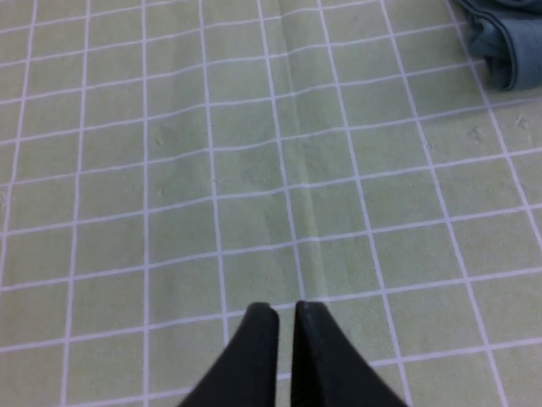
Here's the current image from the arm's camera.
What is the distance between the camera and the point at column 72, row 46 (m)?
about 0.441 meters
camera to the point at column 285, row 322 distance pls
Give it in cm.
about 31.2 centimeters
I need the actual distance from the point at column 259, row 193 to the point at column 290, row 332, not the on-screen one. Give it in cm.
about 9.4 centimeters
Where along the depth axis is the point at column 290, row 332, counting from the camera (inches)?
about 12.2 inches
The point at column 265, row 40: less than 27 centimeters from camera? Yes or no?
no
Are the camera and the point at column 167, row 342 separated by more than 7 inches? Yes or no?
yes
